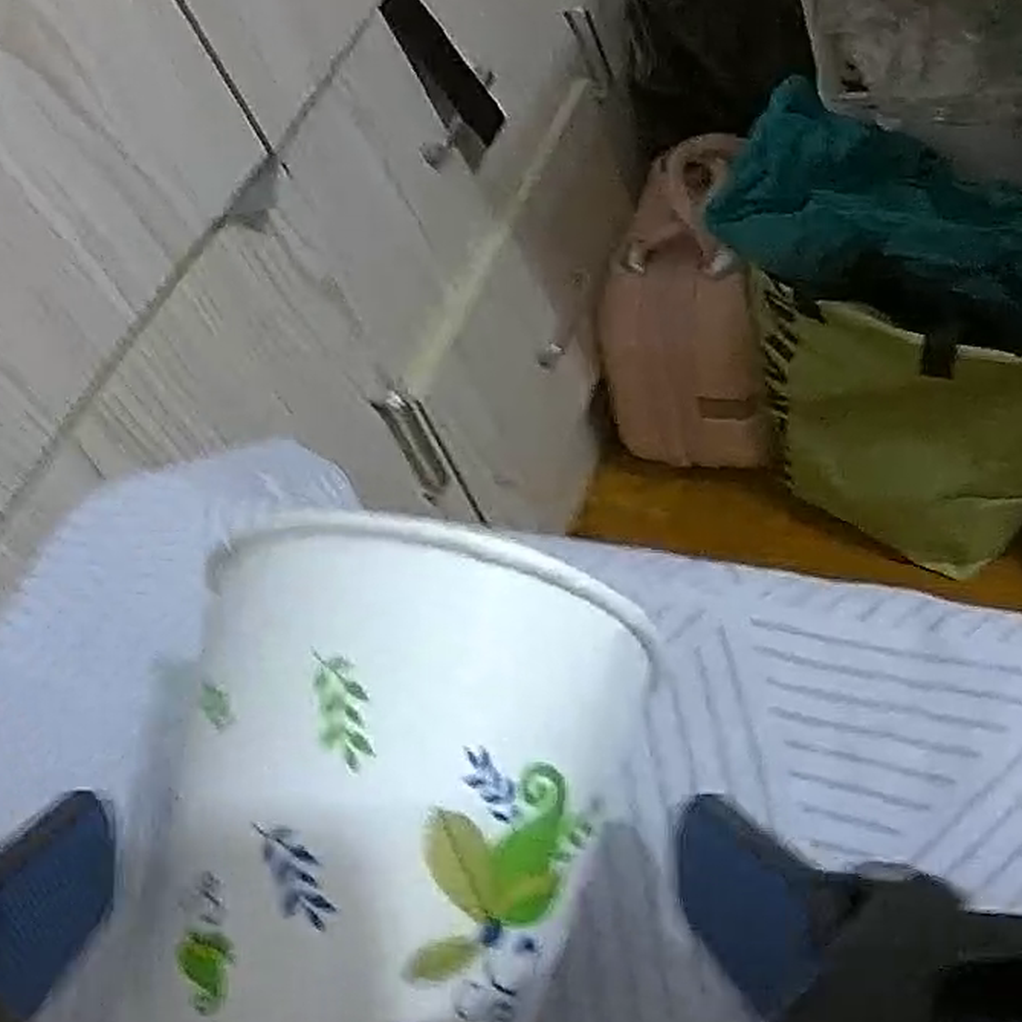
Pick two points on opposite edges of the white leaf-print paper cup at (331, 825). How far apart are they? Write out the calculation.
Physical size ≈ 5.1 cm
Endpoints: (173, 789), (580, 882)
Size in the image = √((580 − 173)² + (882 − 789)²) = 417 px
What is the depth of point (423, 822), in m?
0.12
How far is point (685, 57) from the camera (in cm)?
98.7
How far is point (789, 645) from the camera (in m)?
0.18
